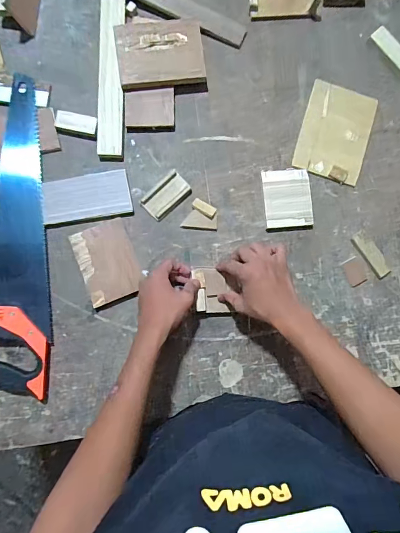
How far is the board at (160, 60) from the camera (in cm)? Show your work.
Edge pixels: (117, 57), (203, 48)
Physical size ≈ 14.5 cm
Apparent size = √((203 − 117)² + (57 − 48)²) = 86 px
Focal length ≈ 370 px
Depth = focal length × physical size ÷ apparent size = 370 × 14.5 ÷ 86 = 62.4 cm
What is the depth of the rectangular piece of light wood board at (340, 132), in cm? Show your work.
Edge pixels: (347, 89), (322, 176)
Physical size ≈ 16.6 cm
Apparent size = √((347 − 322)² + (176 − 89)²) = 91 px
Depth = focal length × physical size ÷ apparent size = 370 × 16.6 ÷ 91 = 67.5 cm
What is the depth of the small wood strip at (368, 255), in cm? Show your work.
Edge pixels: (356, 233), (387, 275)
Physical size ≈ 9.4 cm
Apparent size = √((387 − 356)² + (275 − 233)²) = 52 px
Depth = focal length × physical size ÷ apparent size = 370 × 9.4 ÷ 52 = 66.9 cm
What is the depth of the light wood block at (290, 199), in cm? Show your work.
Edge pixels: (284, 169), (290, 228)
Physical size ≈ 10.3 cm
Apparent size = √((290 − 284)² + (228 − 169)²) = 59 px
Depth = focal length × physical size ÷ apparent size = 370 × 10.3 ÷ 59 = 64.6 cm
